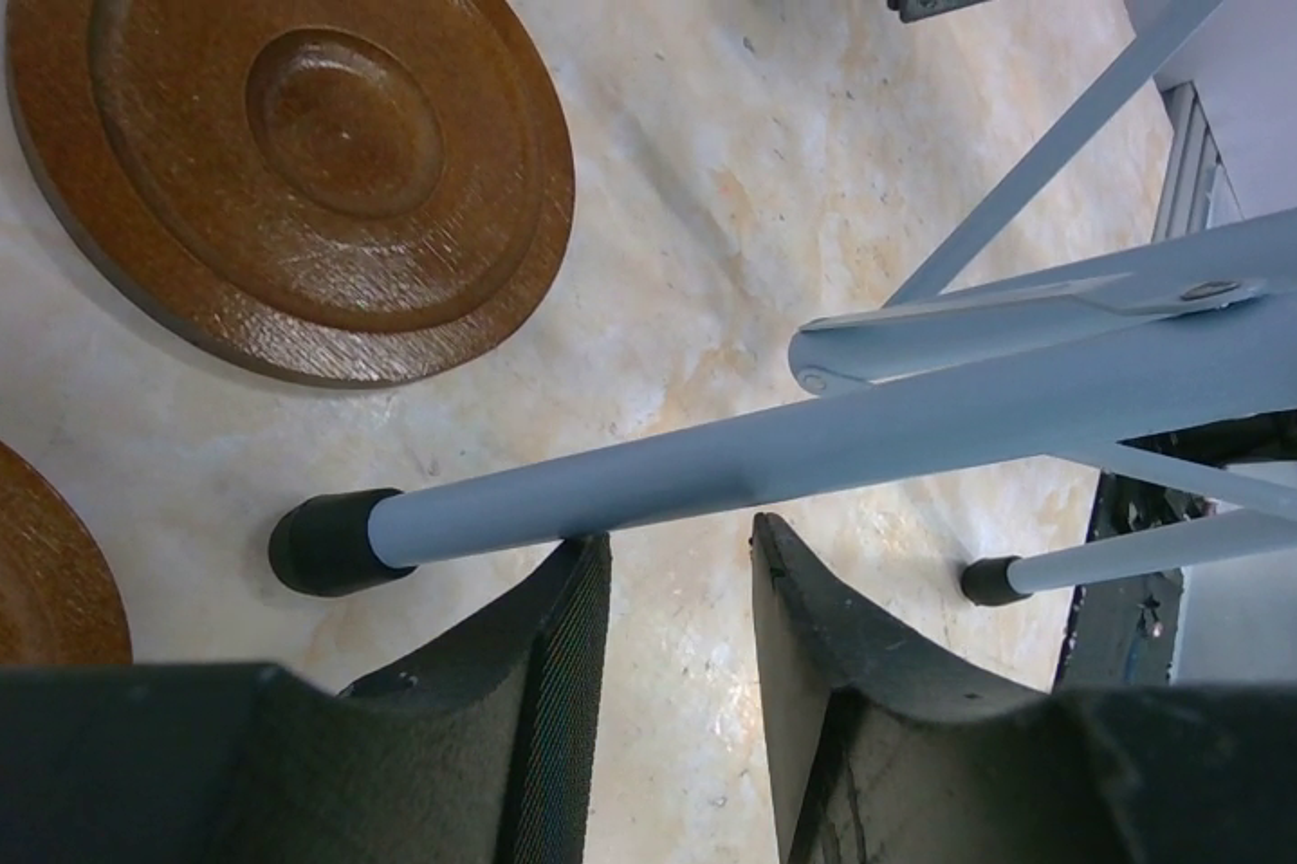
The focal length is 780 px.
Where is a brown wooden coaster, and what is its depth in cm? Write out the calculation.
Position in the image: (298, 154)
Opposite edges: (44, 193), (572, 193)
Span in the image = 572 - 44 = 528 px
Physical span ≈ 10.5 cm
Depth = focal length · physical span / span in the image = 780 · 10.5 / 528 = 15.5 cm
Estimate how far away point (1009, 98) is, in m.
0.398
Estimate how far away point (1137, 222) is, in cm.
50.8
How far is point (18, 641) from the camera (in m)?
0.120
